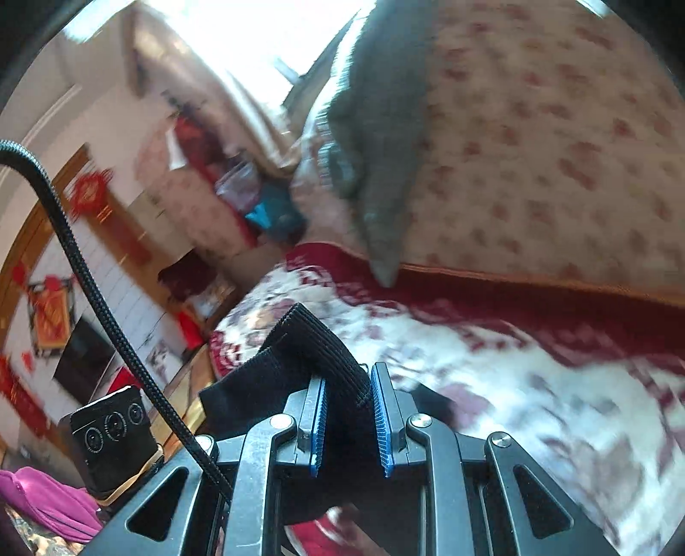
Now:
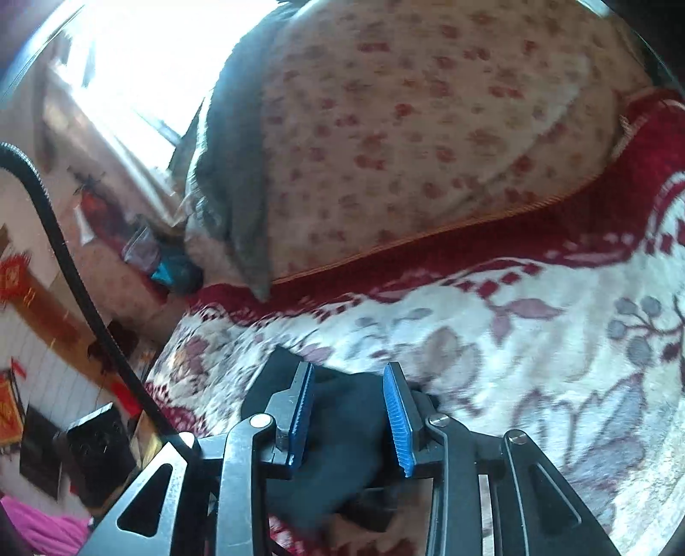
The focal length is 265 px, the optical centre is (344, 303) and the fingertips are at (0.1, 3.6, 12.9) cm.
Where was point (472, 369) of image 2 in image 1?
[632, 497]
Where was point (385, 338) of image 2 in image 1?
[564, 422]
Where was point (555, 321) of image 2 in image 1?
out of view
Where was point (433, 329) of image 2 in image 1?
[617, 435]
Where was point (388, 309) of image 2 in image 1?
[566, 377]
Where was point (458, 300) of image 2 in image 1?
[642, 403]
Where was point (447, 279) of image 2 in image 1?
[633, 365]
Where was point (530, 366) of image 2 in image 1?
out of view
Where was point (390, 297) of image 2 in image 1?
[567, 359]
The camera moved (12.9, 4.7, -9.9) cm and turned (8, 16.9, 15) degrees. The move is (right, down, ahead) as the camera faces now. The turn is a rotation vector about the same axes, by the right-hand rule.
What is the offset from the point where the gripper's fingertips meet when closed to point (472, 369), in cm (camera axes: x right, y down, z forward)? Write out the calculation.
In image 1: (632, 497)
Lens distortion: too large to triangulate
Estimated depth ≈ 21.0 cm
Right of the camera ≈ 11.4 cm
Down from the camera ≈ 5.9 cm
From the fingertips = (right, down, depth) - fingertips = (11.4, 5.9, 21.0) - (0.1, 3.6, 12.9) = (11.3, 2.3, 8.1) cm
Would closing now pinch that exact spot? no
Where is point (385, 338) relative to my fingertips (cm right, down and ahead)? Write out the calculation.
In image 1: (564, 422)
Lens distortion: too large to triangulate
Estimated depth ≈ 31.2 cm
Right of the camera = (x - centre x) × depth / focal length = (385 - 344) × 31.2 / 265 = 4.8 cm
Down from the camera = (y - centre y) × depth / focal length = (338 - 303) × 31.2 / 265 = 4.1 cm
From the fingertips = (right, down, depth) - fingertips = (4.8, 4.1, 31.2) - (0.1, 3.6, 12.9) = (4.7, 0.5, 18.3) cm
Would closing now pinch that exact spot? no
